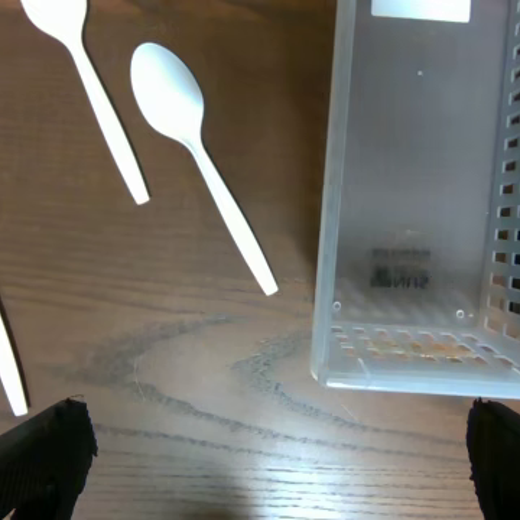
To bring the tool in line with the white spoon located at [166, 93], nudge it left.
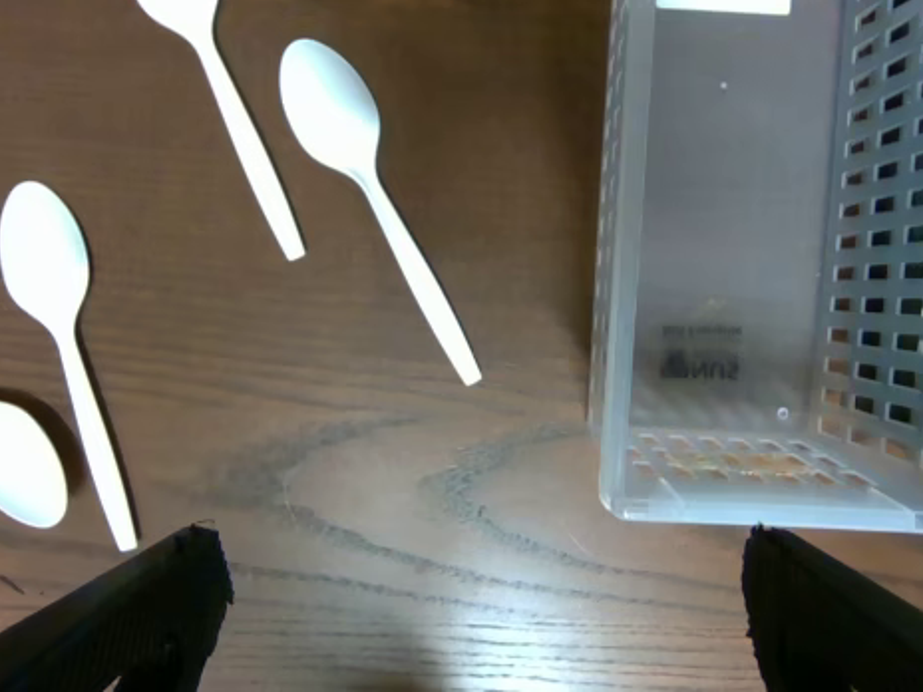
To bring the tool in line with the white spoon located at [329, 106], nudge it left.
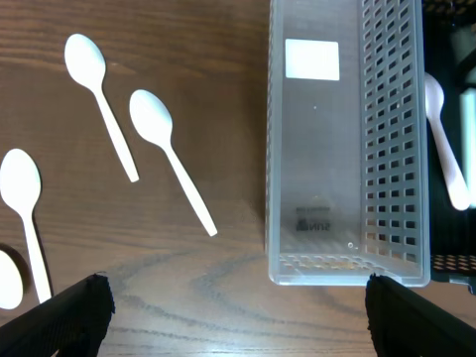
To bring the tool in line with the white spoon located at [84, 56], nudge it left.
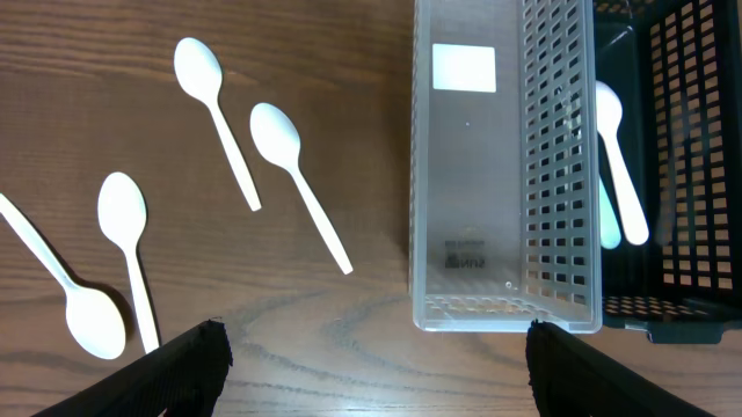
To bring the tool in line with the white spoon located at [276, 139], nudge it left.
